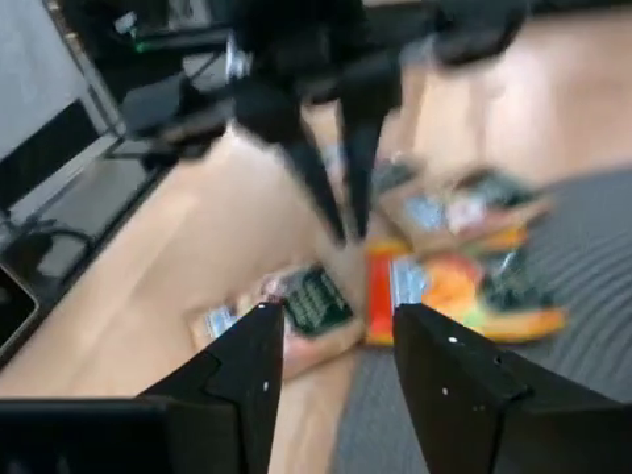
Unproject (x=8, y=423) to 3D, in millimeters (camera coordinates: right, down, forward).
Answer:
(-26, 16, 35)

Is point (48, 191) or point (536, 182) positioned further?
point (48, 191)

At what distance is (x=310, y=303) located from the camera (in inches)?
8.72

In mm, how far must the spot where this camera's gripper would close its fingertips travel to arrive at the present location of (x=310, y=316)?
107

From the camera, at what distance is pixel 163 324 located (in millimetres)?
227

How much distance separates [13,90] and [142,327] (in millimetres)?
2204

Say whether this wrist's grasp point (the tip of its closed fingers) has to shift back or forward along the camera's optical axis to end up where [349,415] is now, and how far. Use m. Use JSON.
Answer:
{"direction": "forward", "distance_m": 0.064}

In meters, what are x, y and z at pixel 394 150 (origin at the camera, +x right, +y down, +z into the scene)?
(0.059, -0.065, 0.326)

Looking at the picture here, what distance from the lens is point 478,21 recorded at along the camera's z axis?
0.595 ft

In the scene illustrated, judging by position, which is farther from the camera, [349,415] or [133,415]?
[349,415]

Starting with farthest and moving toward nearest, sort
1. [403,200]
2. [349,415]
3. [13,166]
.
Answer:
[13,166], [403,200], [349,415]

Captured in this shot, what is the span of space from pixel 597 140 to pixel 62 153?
2.395 meters

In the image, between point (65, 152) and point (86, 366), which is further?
point (65, 152)

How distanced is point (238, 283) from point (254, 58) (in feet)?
0.391

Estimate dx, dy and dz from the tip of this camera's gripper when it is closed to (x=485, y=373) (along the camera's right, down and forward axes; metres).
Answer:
(0.021, 0.002, -0.041)

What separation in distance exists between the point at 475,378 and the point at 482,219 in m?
0.198

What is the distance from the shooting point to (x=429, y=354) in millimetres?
85

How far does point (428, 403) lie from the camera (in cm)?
8.5

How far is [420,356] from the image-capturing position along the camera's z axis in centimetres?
8.9

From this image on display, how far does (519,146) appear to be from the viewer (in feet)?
0.994

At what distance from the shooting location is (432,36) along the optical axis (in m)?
0.191

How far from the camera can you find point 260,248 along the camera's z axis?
0.865 ft

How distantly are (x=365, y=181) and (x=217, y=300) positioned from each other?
104 mm

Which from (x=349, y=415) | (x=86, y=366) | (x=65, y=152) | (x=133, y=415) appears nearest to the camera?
(x=133, y=415)

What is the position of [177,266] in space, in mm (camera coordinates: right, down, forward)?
(-86, 18, 262)

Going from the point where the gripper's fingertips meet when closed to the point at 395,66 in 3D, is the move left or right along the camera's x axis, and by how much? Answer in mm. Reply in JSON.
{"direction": "right", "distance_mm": 30}

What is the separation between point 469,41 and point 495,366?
0.521 feet
